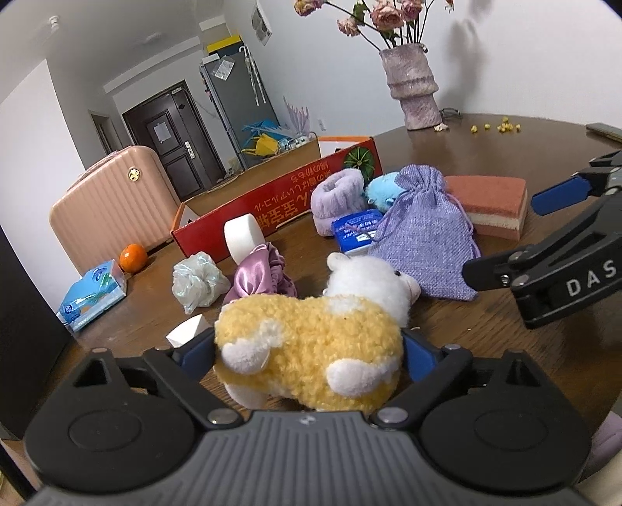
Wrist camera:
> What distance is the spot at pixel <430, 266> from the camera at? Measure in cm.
19.3 centimetres
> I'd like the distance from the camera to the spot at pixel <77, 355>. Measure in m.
0.323 metres
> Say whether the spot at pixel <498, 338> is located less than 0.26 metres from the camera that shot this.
yes
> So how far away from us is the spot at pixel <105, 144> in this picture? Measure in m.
2.808 metres
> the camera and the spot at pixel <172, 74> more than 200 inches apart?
no
